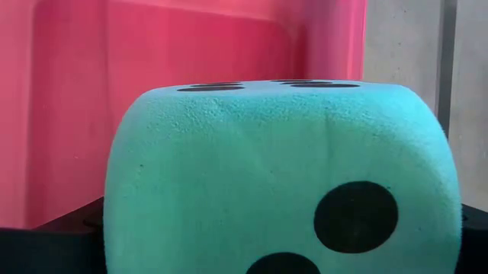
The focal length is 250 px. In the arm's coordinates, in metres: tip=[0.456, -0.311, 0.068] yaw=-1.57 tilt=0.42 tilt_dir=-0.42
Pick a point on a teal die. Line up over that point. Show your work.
Teal die: at (280, 176)
Spot straight below the gripper: (266, 179)
Offset right in the image ≈ -0.013 m (measured in the arm's xy plane; from this camera angle, the point appears right of the landing spot)
Offset up in the image ≈ 0.009 m
Image right, in the arm's axes = (cos(yaw), sin(yaw)) = (cos(-1.57), sin(-1.57)) = (0.001, -1.000)
Image up, in the arm's axes = (-sin(yaw), cos(yaw)) = (1.000, 0.001)
Move = offset right * image right + offset up * image up = -0.013 * (0.001, -1.000) + 0.009 * (1.000, 0.001) = (0.009, 0.013) m
Target = tip + move = (0.456, -0.311) + (0.009, 0.013) = (0.465, -0.298) m
Distance to move = sqrt(0.009^2 + 0.013^2) = 0.016 m
Lined up to begin with (within 0.02 m)? 0.016 < 0.02, so yes
